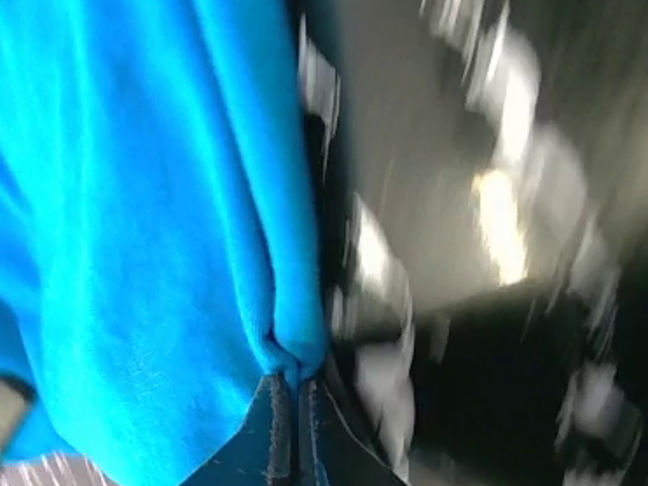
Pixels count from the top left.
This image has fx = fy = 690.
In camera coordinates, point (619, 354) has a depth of 9.2 centimetres.
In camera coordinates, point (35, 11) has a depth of 17.3 centimetres.
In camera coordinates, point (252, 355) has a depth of 14.6 centimetres.
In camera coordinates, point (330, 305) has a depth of 13.9 centimetres.
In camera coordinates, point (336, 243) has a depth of 13.2 centimetres.
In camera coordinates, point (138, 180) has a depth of 14.8 centimetres.
